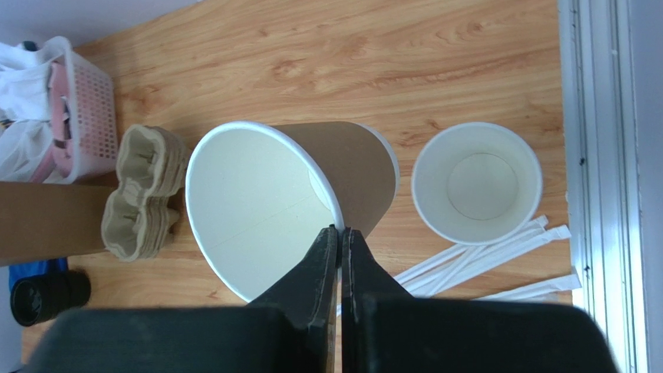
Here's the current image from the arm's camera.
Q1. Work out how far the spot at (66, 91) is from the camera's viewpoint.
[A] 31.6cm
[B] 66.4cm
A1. [B]

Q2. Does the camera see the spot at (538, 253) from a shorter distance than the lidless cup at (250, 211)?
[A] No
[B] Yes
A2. [A]

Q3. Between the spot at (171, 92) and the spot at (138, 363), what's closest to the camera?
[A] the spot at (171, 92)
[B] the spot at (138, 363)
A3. [B]

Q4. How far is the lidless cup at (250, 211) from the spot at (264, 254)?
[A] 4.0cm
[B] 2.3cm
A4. [B]

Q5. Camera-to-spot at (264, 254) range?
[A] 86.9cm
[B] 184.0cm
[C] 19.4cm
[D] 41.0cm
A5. [C]

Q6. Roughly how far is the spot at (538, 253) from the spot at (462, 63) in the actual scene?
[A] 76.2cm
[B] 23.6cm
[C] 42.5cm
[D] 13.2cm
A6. [B]

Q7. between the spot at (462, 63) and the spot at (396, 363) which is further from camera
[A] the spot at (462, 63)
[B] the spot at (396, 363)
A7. [A]

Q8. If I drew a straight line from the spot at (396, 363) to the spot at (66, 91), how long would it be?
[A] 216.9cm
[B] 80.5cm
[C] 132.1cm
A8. [B]

